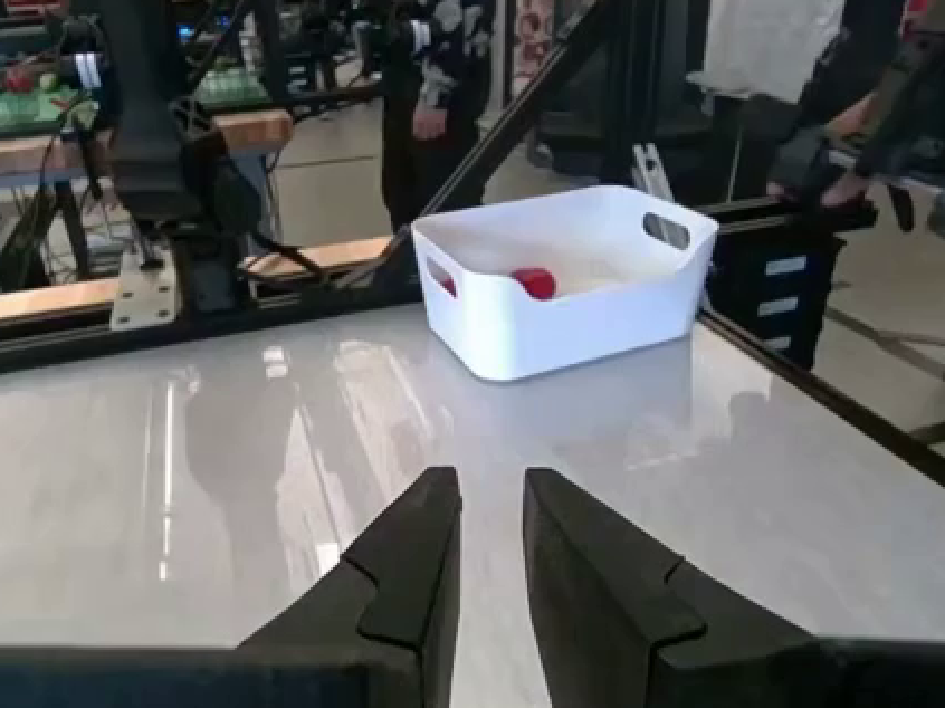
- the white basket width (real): 8.0 inches
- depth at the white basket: 23.9 inches
